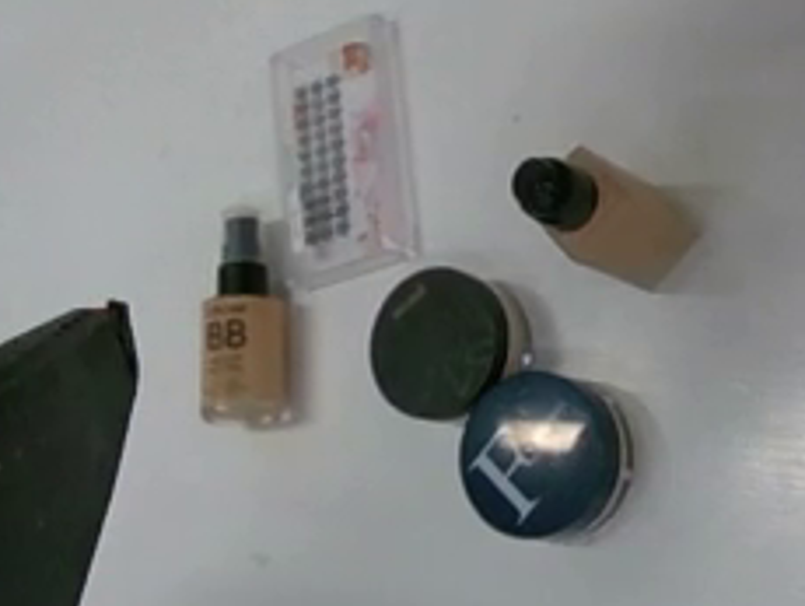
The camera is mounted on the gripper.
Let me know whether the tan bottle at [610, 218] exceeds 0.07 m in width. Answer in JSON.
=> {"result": false}
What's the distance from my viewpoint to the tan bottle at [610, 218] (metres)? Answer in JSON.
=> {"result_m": 0.490}
